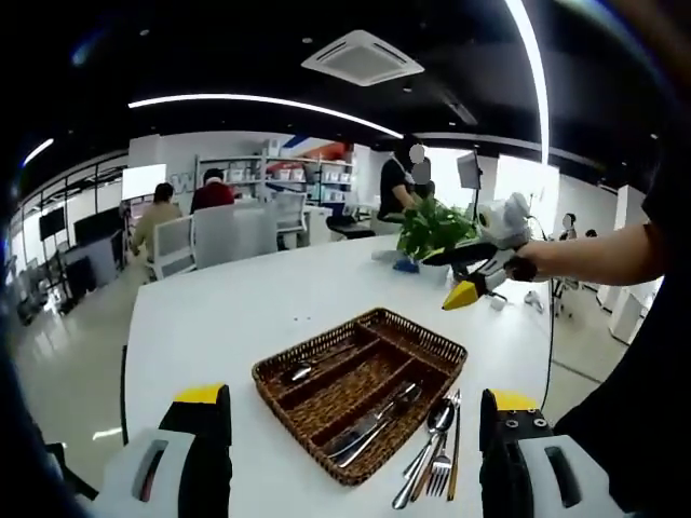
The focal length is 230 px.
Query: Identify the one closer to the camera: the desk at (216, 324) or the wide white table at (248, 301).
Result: the desk
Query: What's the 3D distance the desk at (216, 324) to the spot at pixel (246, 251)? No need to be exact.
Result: 68 cm
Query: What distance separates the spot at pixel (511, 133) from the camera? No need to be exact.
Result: 305 cm
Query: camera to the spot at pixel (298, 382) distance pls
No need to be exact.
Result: 38 cm
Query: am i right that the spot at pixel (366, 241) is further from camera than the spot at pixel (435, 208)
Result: yes
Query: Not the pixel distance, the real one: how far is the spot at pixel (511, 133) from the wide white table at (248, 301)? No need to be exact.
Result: 511 cm
